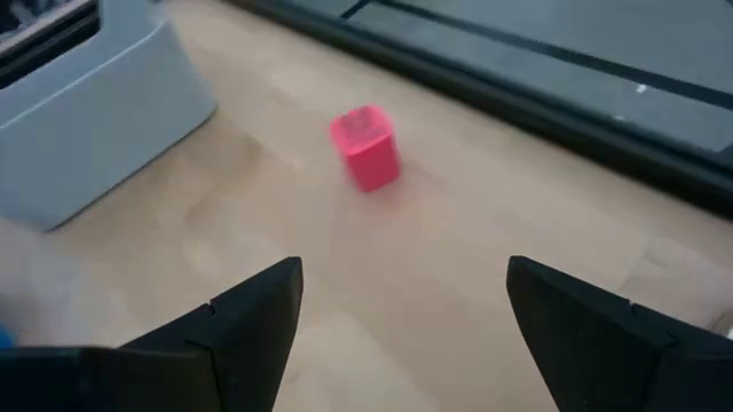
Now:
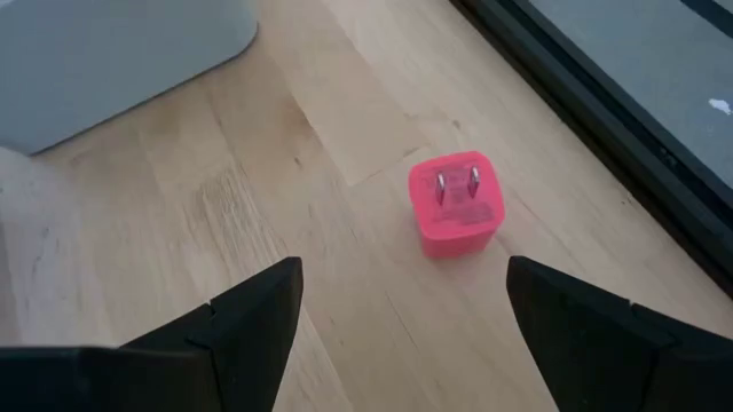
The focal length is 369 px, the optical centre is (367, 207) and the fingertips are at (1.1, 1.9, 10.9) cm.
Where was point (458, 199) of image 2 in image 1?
[364, 129]
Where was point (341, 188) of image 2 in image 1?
[294, 173]
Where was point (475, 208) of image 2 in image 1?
[376, 129]
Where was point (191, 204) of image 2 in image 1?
[188, 219]
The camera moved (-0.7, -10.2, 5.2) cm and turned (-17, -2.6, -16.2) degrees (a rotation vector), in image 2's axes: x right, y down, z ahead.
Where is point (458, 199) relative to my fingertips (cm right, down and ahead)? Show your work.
Same point in image 1: (364, 129)
Lens distortion: small
Without the rotation = (364, 129) rotated by (17, 2.6, 16.2) degrees = (422, 9)
Parallax in y = 9 - 199 = -190 px
Pixels from centre = 9 - 207 = -198 px
Depth = (focal length * move down - pixels from centre * move ahead) / parallax = (369 * (-10.2) - (-198) * 5.2) / (-190) = (-3763.8 - (-1029.6)) / (-190) = -2734.2 / (-190) = 14.4 cm
Right of the camera = (x - centre x) * depth / focal length = (458 - 367) * 14.4 / 369 = 3.6 cm
Down from the camera = (y - centre y) * depth / focal length = (199 - 207) * 14.4 / 369 = -0.3 cm
From the fingertips = (right, down, depth) - fingertips = (3.6, -0.3, 14.4) - (1.1, 1.9, 10.9) = (2.5, -2.2, 3.5) cm
If I closed now, would that point be between the fingertips? no
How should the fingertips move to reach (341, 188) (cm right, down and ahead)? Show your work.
Same point in image 1: (294, 173)
Lens distortion: small
Without the rotation = (294, 173) rotated by (17, 2.6, 16.2) degrees = (335, 39)
Parallax in y = 39 - 188 = -149 px
Pixels from centre = 39 - 207 = -168 px
Depth = (focal length * move down - pixels from centre * move ahead) / parallax = (369 * (-10.2) - (-168) * 5.2) / (-149) = (-3763.8 - (-873.6)) / (-149) = -2890.2 / (-149) = 19.4 cm
Right of the camera = (x - centre x) * depth / focal length = (341 - 367) * 19.4 / 369 = -1.4 cm
Down from the camera = (y - centre y) * depth / focal length = (188 - 207) * 19.4 / 369 = -1.0 cm
From the fingertips = (right, down, depth) - fingertips = (-1.4, -1.0, 19.4) - (1.1, 1.9, 10.9) = (-2.5, -2.9, 8.5) cm
If I closed now, would that point be between the fingertips? no
